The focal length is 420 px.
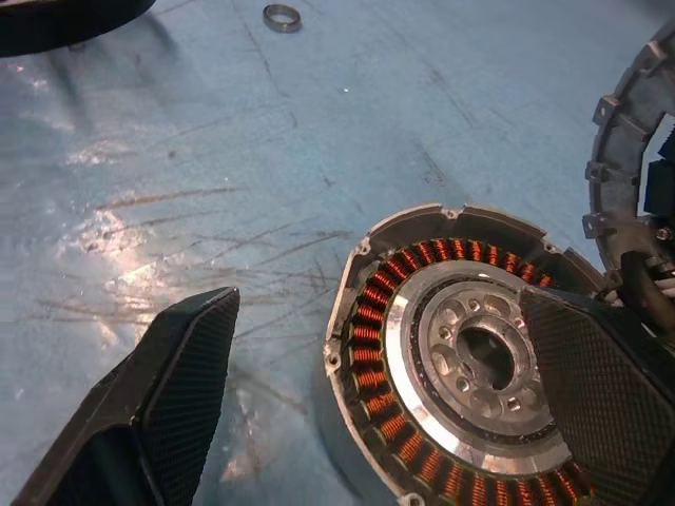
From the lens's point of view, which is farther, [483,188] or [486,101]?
[486,101]

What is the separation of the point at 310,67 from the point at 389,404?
17.2cm

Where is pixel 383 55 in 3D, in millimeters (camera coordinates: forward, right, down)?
(231, 27, -111)

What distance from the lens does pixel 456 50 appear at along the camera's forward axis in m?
0.252

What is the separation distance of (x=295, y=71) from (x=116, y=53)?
3.26 inches

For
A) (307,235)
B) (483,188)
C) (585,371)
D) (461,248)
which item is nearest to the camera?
(585,371)

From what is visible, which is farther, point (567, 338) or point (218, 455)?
point (218, 455)

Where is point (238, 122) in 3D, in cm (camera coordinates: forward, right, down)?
(18.0, -4.2, -5.7)

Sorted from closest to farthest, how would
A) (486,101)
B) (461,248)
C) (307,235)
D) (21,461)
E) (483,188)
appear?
(21,461) < (461,248) < (307,235) < (483,188) < (486,101)

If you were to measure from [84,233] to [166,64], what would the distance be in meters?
0.096

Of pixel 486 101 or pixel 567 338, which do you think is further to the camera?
pixel 486 101

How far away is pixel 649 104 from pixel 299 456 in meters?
0.129

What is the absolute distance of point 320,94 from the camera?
0.202 m

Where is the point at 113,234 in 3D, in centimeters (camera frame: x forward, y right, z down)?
(13.9, -7.5, -0.7)

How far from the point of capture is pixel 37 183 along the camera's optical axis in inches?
5.63

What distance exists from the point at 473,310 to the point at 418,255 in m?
0.022

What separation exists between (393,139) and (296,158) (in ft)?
0.165

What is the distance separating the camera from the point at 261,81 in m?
0.197

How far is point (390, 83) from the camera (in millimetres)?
219

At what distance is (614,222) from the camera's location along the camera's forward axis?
0.118m

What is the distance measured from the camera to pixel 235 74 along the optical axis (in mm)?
196

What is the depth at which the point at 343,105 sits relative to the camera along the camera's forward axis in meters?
0.201

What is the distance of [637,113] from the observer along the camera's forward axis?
104 mm
